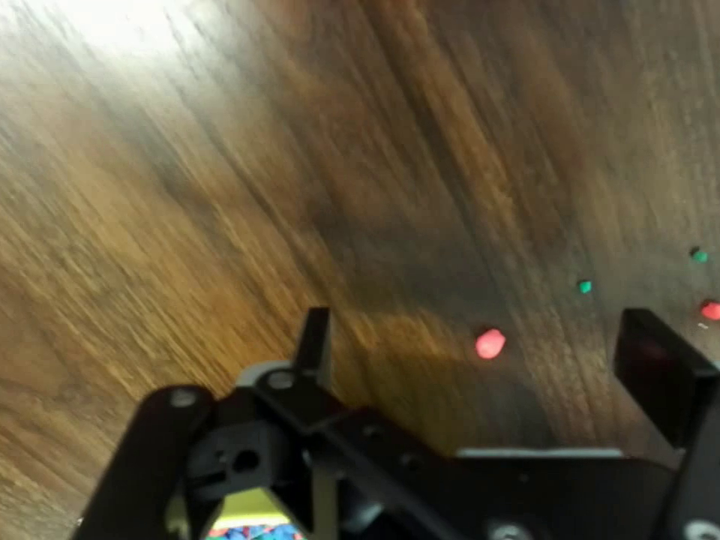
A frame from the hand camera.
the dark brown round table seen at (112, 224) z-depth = 6.8 inches
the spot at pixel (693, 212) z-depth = 6.8 inches
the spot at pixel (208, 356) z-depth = 7.8 inches
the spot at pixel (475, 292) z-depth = 7.3 inches
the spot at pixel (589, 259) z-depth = 7.1 inches
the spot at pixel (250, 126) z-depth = 6.2 inches
